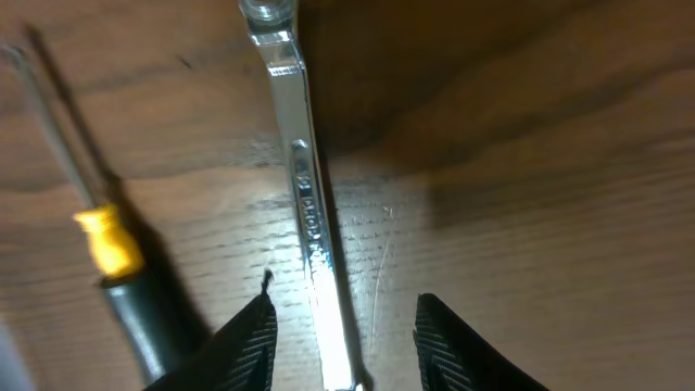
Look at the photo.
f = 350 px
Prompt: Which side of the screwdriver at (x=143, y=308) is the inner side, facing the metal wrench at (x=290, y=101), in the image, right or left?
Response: right

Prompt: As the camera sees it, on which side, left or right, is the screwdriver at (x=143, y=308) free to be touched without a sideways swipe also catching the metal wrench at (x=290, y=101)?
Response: left

